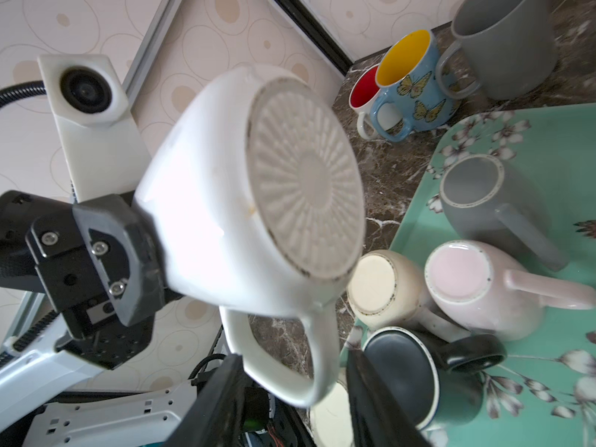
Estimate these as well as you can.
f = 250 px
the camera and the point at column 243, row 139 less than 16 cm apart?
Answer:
yes
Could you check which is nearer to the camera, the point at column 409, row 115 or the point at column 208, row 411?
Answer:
the point at column 208, row 411
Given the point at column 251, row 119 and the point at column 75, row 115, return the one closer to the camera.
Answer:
the point at column 251, row 119
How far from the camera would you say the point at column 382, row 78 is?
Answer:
38.8 cm
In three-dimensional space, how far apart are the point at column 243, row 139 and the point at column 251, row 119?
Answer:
0.7 cm
